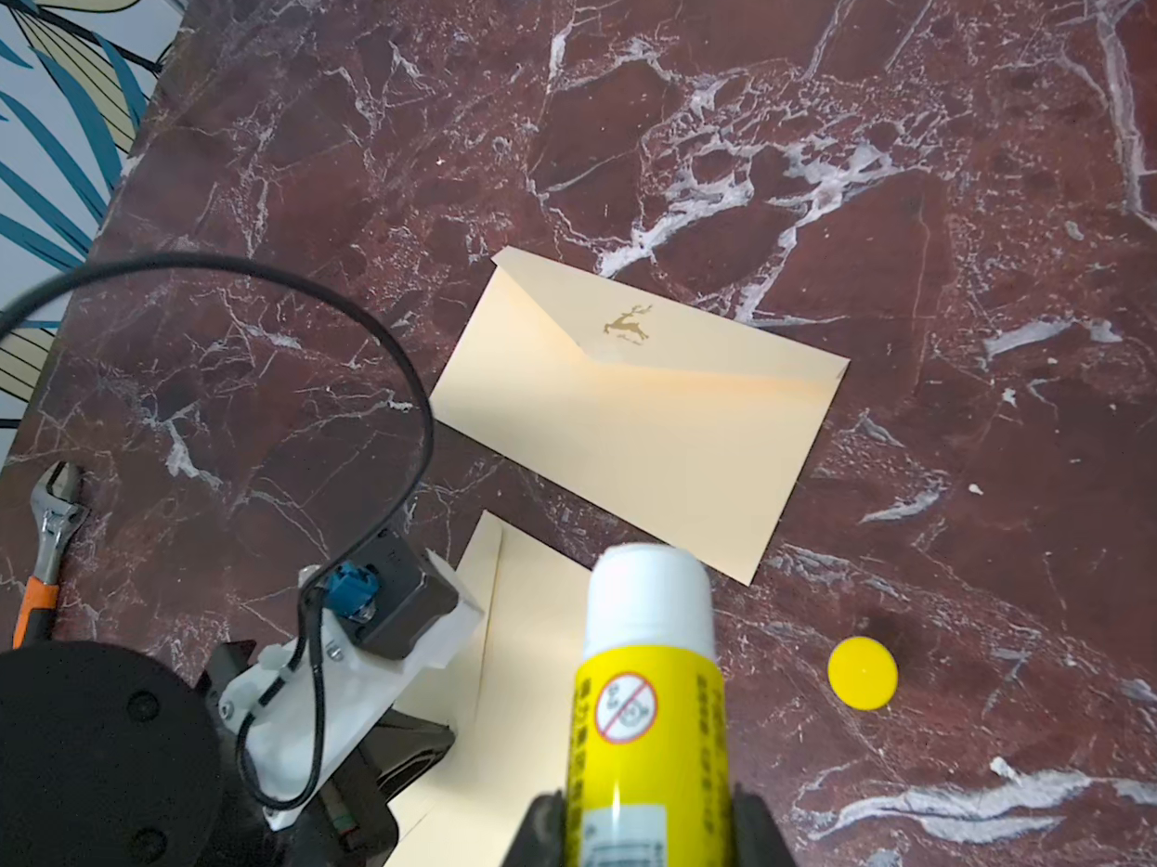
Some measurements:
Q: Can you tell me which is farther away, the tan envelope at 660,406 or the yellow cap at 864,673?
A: tan envelope
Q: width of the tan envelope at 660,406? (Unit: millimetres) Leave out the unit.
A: 107
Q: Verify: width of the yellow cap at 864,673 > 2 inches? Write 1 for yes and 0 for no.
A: 0
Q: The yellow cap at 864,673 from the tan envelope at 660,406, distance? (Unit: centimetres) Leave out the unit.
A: 15.5
